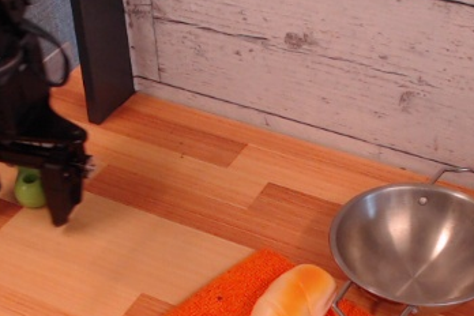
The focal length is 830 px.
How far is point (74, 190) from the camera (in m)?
0.512
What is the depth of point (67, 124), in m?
0.472
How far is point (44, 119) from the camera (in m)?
0.476
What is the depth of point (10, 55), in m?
0.440
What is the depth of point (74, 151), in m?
0.471
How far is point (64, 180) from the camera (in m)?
0.478
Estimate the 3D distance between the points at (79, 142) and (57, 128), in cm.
1.8
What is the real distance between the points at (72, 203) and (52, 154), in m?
0.049
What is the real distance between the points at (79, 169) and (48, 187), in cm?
2.2
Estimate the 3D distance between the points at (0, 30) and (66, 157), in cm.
7.9
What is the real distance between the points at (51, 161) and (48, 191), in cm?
2.0
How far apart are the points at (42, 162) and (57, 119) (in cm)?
2.7
